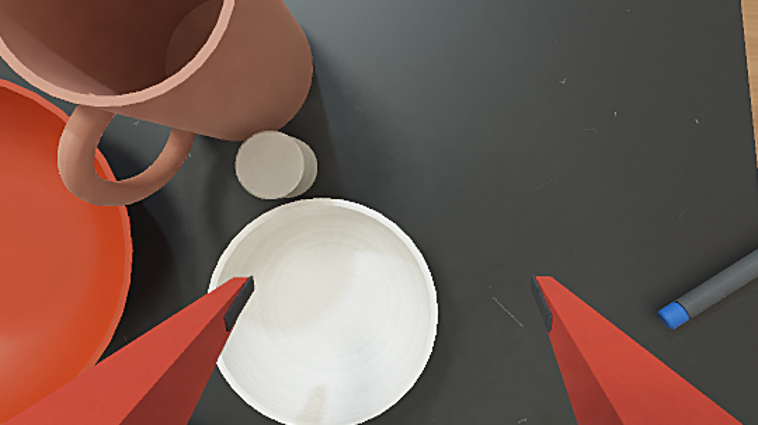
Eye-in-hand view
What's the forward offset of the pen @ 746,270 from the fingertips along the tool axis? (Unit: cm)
6.3
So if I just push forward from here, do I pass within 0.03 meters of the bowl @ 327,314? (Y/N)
N
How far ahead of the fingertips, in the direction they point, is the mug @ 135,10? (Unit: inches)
2.9
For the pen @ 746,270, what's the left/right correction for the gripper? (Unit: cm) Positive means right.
17.2
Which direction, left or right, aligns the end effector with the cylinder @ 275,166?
left
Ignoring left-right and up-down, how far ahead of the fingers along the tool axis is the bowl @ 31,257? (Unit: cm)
6.4
